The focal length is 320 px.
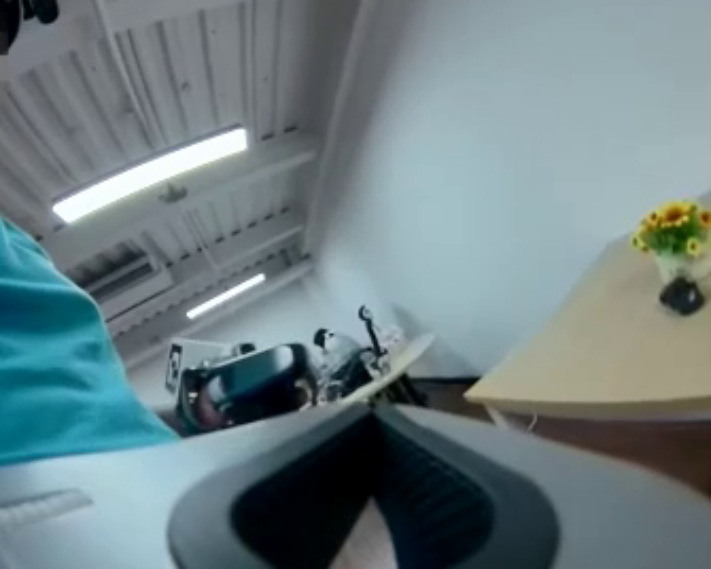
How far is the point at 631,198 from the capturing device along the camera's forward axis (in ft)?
3.227

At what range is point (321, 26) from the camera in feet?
5.972

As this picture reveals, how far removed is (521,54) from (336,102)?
1.470 m

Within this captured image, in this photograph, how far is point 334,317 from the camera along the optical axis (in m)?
5.410

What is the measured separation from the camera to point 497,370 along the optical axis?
852mm

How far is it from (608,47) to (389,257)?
2322 millimetres

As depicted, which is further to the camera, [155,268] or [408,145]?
[155,268]

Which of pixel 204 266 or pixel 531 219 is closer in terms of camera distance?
pixel 531 219

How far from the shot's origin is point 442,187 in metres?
1.913

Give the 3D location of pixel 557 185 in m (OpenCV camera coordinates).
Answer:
(0.918, -0.438, 1.254)

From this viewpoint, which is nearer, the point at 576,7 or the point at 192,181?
the point at 576,7

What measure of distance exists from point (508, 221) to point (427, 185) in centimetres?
63.1

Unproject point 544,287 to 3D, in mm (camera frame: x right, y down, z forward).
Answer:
(1042, 32, 1606)

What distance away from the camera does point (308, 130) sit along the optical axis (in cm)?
282.8

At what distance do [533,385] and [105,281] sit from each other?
11.986ft

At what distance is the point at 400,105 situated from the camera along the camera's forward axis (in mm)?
1831

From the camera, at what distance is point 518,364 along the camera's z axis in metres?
0.797
